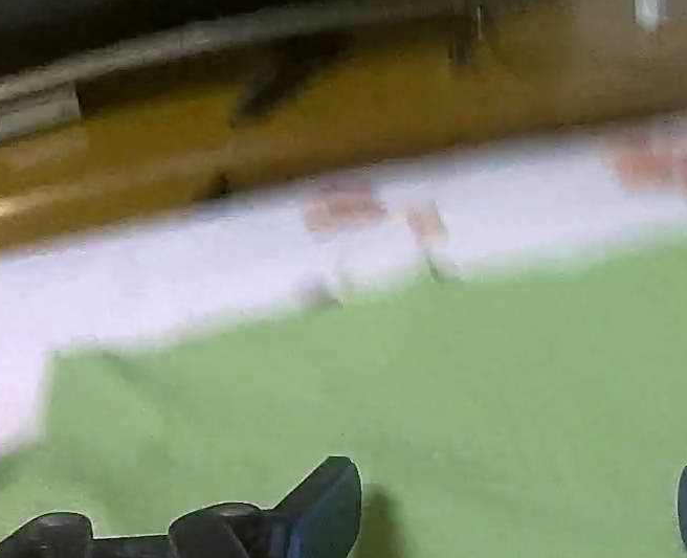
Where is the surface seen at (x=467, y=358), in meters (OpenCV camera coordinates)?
(0.035, 0.023, 0.223)

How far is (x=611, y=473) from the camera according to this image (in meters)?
0.180

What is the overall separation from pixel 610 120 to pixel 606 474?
50.1 centimetres

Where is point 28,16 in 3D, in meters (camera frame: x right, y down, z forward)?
(-0.322, -0.252, 0.704)

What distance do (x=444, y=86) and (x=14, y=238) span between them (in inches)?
15.89

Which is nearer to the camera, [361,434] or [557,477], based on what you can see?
[557,477]

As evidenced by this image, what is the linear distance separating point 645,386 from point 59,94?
713mm

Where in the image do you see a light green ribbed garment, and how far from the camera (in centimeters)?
[627,380], 20.7 centimeters

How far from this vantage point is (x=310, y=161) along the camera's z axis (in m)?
0.626

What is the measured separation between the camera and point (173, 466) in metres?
0.207

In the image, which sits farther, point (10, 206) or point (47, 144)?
point (47, 144)

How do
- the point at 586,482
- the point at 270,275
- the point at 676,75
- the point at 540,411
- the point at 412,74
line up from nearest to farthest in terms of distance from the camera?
the point at 586,482 < the point at 540,411 < the point at 270,275 < the point at 676,75 < the point at 412,74

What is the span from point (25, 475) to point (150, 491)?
0.043 m

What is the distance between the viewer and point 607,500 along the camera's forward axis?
0.566 feet

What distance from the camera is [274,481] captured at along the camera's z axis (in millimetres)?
197

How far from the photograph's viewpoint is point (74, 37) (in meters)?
0.724

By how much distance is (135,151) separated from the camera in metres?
0.686

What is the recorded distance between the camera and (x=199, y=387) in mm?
233
